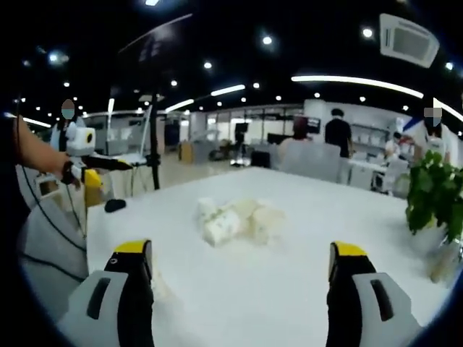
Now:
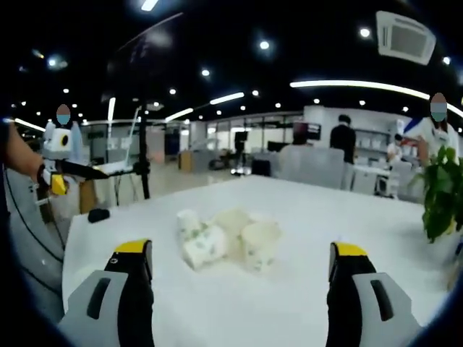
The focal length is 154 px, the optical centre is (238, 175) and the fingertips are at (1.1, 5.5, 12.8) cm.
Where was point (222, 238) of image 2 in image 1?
[237, 219]
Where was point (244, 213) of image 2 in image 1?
[253, 200]
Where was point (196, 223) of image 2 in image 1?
[214, 208]
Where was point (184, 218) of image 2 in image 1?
[205, 204]
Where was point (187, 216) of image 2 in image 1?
[207, 202]
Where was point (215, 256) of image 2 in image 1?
[231, 234]
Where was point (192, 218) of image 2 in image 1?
[211, 204]
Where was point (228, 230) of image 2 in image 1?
[241, 213]
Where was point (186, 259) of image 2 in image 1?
[206, 238]
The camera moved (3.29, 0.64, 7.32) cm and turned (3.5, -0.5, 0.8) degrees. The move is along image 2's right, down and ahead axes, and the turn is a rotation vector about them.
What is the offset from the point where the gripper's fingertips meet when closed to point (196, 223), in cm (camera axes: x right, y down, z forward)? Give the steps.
In image 1: (214, 208)
Lens distortion: too large to triangulate
Estimated depth ≈ 30.8 cm
Right of the camera ≈ -9.0 cm
Down from the camera ≈ 10.1 cm
Offset = (right, down, depth) - fingertips = (-9.0, 10.1, 30.8) - (1.1, 5.5, 12.8) = (-10.1, 4.6, 18.0) cm
Between the fingers? no
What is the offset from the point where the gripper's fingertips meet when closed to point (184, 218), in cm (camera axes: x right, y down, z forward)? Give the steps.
In image 1: (205, 204)
Lens distortion: too large to triangulate
Estimated depth ≈ 30.0 cm
Right of the camera ≈ -11.3 cm
Down from the camera ≈ 9.0 cm
Offset = (right, down, depth) - fingertips = (-11.3, 9.0, 30.0) - (1.1, 5.5, 12.8) = (-12.4, 3.5, 17.2) cm
Between the fingers? no
